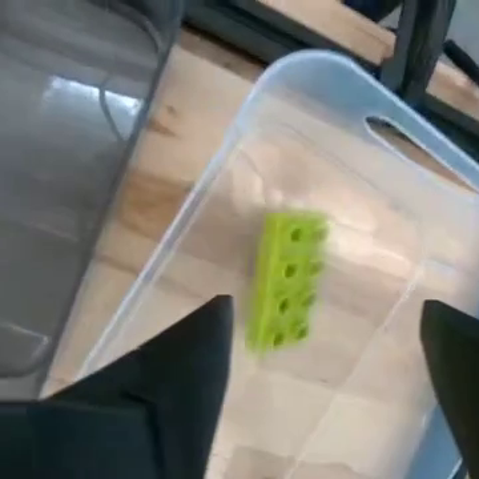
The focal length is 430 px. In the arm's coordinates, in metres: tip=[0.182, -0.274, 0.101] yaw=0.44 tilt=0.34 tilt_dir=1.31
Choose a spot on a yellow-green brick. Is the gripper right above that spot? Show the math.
Yellow-green brick: pixel (288, 282)
Spot straight below the gripper: (268, 262)
Error right in the picture ≈ 0.010 m
Error up in the picture ≈ -0.010 m
Picture right, in the arm's axes = (cos(yaw), sin(yaw)) = (cos(0.44), sin(0.44)) = (0.905, 0.426)
Picture up, in the arm's axes = (-sin(yaw), cos(yaw)) = (-0.426, 0.905)
Move = error right · picture right + error up · picture up = 0.010 · (0.905, 0.426) + (-0.010) · (-0.426, 0.905) = (0.013, -0.005) m
Target = tip + move = (0.182, -0.274) + (0.013, -0.005) = (0.195, -0.279) m
Distance to move = √(0.013² + (-0.005)²) = 0.014 m
Lined up (within 0.02 m)? 0.014 < 0.02, so yes
